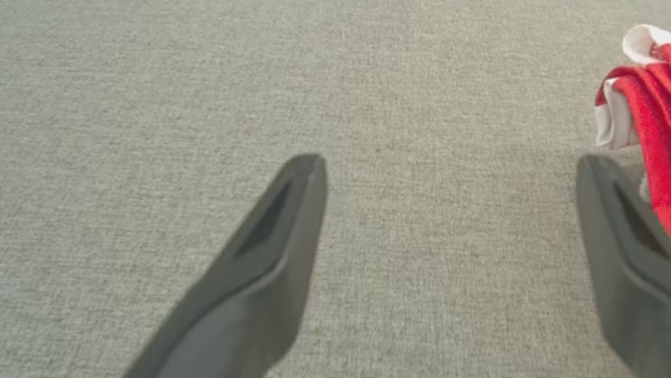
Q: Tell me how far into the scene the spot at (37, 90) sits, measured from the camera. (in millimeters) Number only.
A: 277
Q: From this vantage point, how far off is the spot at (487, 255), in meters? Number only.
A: 0.210
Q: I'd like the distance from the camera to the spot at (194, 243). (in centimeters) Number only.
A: 21.6
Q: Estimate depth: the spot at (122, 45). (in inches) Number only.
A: 11.9
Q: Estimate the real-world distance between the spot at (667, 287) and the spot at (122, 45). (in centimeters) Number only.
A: 27.8
